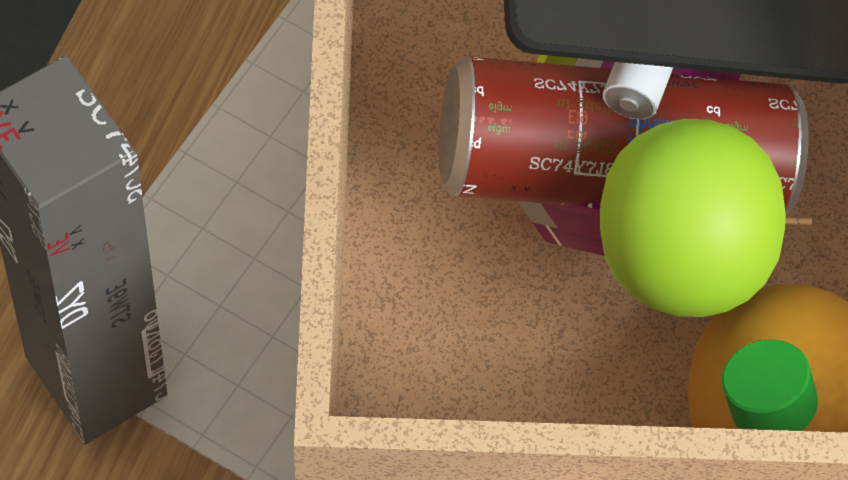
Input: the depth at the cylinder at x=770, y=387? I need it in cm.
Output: The camera's distance to the cylinder at x=770, y=387 comes out to 106.5 centimeters.
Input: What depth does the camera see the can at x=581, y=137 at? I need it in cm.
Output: The camera sees the can at x=581, y=137 at a depth of 111.7 centimeters.
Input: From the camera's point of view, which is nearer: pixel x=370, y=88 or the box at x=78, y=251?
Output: Of pixel x=370, y=88 and the box at x=78, y=251, the lower depth value goes to the box at x=78, y=251.
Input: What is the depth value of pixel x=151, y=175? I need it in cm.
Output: Pixel x=151, y=175 lies at roughly 121.5 centimeters from the camera.
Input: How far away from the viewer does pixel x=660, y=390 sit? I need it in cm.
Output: In this image, the depth of pixel x=660, y=390 is roughly 117.5 centimeters.
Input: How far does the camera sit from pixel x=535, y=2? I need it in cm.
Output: From the lens, pixel x=535, y=2 is about 109.0 centimeters away.
